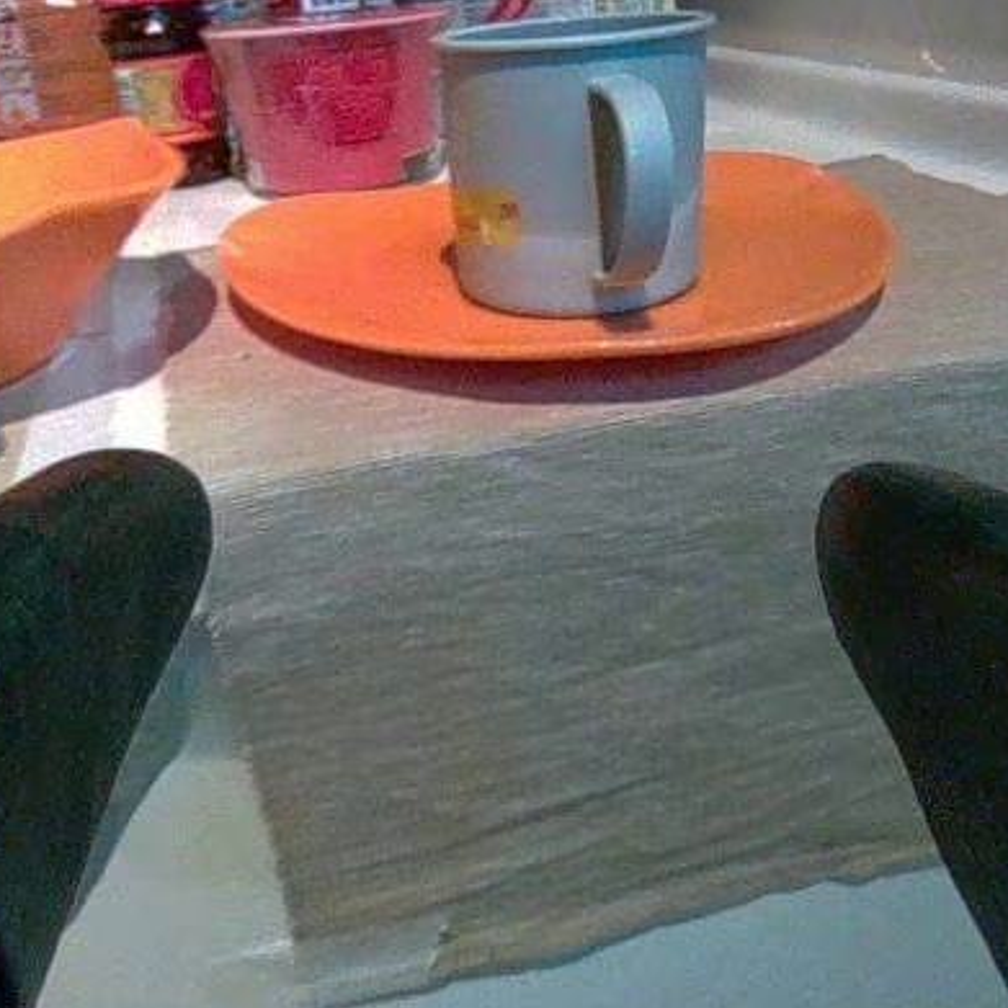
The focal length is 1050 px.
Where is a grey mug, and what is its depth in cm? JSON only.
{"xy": [573, 163], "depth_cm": 28.5}
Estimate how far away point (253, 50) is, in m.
0.488
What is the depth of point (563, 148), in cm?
28.4
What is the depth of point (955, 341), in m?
0.284
